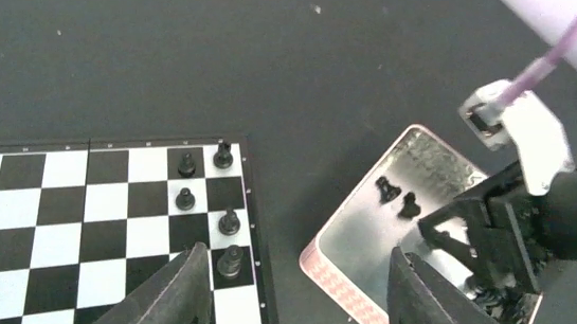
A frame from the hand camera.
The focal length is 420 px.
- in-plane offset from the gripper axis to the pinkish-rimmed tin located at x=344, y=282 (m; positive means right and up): 0.032, -0.164
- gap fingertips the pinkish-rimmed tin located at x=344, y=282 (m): 0.230
